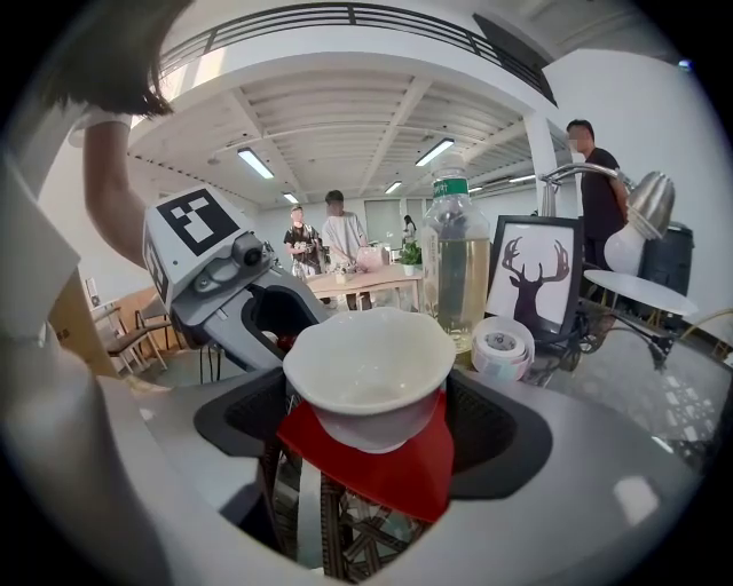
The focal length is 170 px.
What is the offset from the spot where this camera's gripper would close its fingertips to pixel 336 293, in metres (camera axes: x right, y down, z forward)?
(-0.223, -0.004, 1.284)

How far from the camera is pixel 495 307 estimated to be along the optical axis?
0.242m

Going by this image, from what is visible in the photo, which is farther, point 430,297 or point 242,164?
point 242,164

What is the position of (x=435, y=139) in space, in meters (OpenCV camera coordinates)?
(1.329, -2.773, 2.507)

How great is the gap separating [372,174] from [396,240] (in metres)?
2.025

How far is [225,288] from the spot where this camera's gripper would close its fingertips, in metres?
0.118

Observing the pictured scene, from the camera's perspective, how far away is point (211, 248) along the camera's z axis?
0.101m

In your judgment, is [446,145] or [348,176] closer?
[446,145]

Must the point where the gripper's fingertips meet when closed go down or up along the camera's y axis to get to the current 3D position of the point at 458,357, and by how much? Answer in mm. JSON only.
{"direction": "down", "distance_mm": 39}

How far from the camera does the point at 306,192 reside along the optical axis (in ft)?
15.633

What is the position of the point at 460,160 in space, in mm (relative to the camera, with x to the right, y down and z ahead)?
(112, -147, 159)

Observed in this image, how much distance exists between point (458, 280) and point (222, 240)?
22.7cm

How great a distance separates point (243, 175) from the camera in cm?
304.8

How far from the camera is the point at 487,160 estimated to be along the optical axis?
3.081 m

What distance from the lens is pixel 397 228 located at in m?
5.089

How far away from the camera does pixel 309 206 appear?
511.8 centimetres

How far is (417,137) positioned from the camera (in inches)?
98.58

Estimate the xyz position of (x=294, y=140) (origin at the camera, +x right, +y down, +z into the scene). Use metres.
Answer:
(-1.194, -2.533, 2.322)

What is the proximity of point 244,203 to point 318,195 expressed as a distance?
2414mm

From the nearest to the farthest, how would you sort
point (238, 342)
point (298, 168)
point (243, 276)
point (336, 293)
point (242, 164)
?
point (238, 342)
point (243, 276)
point (336, 293)
point (242, 164)
point (298, 168)

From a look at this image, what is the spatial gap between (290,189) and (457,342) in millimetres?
5646

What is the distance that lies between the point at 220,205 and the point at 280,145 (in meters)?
3.602

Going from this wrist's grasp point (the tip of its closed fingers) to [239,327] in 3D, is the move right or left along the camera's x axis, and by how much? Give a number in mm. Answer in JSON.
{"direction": "left", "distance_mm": 88}

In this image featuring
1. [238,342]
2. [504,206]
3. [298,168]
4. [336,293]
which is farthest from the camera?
[504,206]

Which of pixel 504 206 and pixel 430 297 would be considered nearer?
pixel 430 297

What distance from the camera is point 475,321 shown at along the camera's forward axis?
193 mm

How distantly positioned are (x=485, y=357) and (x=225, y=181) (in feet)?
16.756
